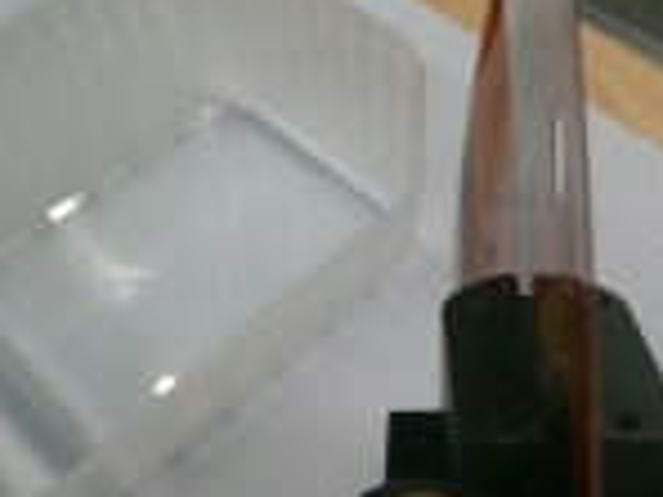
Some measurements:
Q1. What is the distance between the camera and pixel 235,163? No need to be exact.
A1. 44 cm

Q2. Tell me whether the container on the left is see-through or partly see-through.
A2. Yes, it's translucent.

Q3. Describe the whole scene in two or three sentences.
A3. A translucent plastic container with ribbed walls sits on a white surface at the left, with bright glints of light on it. At the right, black gripper parts reach up from the bottom edge, with an upright pinkish-brown and clear item at them. A strip of light wood-coloured surface shows at the top right.

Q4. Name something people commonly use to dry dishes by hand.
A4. People commonly use a tea towel to dry dishes by hand.

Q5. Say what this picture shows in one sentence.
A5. A blurry close-up shows an empty-looking, translucent plastic container on a white surface, next to a black gripper with a pinkish-brown, partly clear item at its jaws.

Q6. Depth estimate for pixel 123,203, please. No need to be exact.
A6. 44 cm

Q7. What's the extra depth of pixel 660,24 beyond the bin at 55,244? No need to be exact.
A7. 99 cm

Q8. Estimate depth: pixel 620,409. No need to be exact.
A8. 8 cm

